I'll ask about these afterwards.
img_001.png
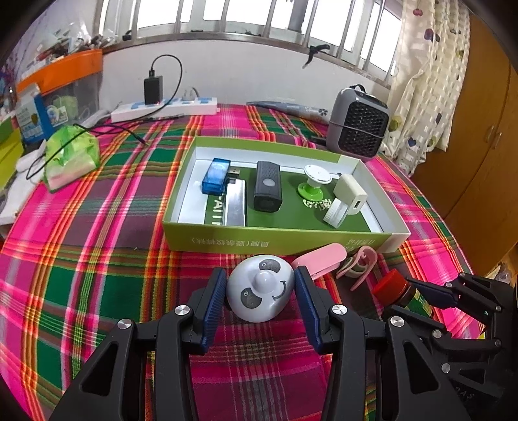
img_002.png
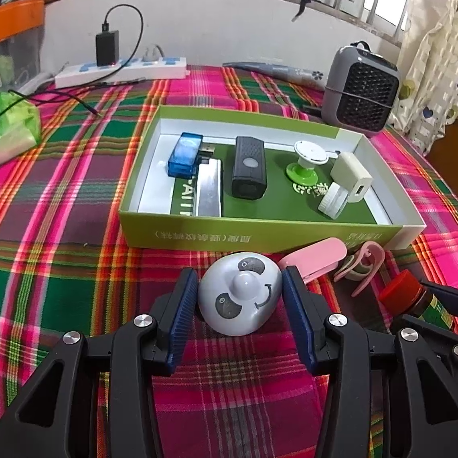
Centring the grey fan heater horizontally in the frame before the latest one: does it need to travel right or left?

Left.

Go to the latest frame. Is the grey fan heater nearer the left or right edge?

Right.

